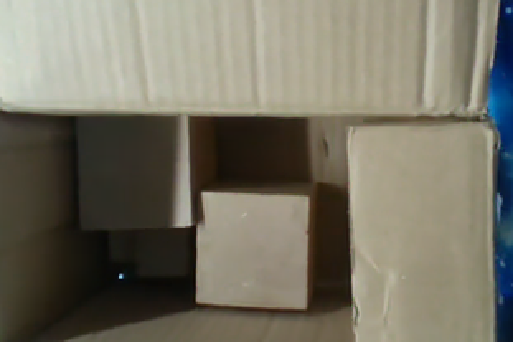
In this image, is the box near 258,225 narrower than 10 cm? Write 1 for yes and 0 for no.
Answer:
1
